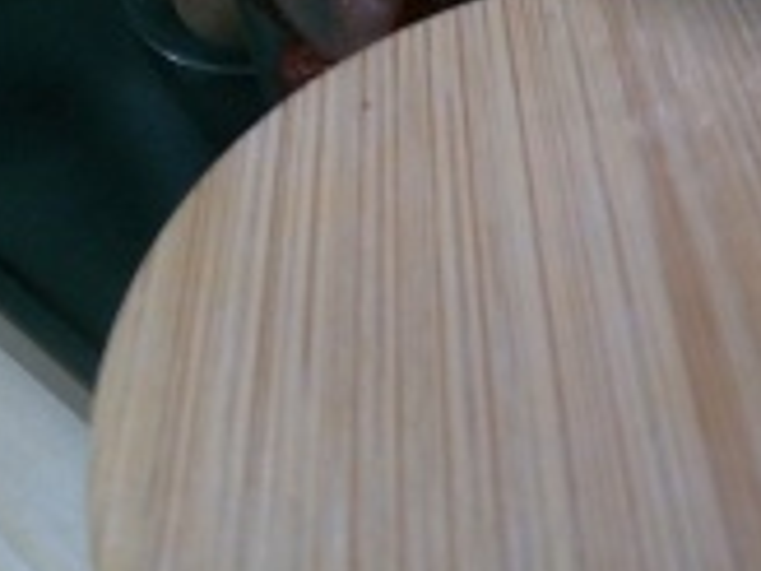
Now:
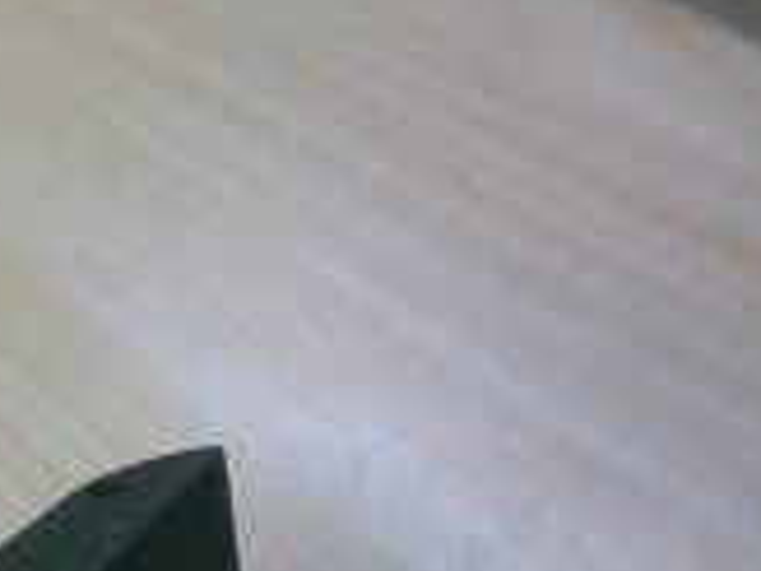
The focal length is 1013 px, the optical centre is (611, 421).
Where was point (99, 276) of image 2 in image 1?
out of view
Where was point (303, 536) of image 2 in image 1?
out of view
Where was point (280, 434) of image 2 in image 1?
out of view
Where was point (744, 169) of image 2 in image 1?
out of view
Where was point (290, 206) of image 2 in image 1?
out of view
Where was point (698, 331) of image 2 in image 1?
out of view
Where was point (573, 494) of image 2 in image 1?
out of view
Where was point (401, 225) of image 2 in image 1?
out of view
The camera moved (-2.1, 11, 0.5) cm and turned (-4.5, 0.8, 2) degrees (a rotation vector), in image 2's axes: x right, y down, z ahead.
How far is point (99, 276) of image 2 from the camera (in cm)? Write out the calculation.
In image 1: out of view, so can't triangulate
Estimated depth ≈ 12.4 cm
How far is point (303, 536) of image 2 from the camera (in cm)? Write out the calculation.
In image 1: out of view, so can't triangulate
Estimated depth ≈ 10.7 cm
